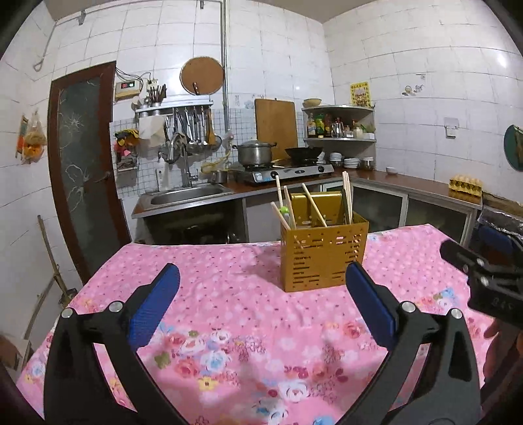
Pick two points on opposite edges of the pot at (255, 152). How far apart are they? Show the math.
Physical size ≈ 17.6 cm
Edges: (253, 140), (256, 165)
Apparent size = √((256 - 253)² + (165 - 140)²) = 25 px
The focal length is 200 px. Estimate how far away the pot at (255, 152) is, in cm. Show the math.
Depth = focal length × physical size / apparent size = 200 × 17.6 / 25 = 140.8 cm
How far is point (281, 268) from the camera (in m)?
0.388
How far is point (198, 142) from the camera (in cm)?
137.1
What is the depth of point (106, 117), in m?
1.072
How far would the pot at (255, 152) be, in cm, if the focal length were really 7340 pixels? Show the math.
Depth = focal length × physical size / apparent size = 7340 × 17.6 / 25 = 5167.4 cm
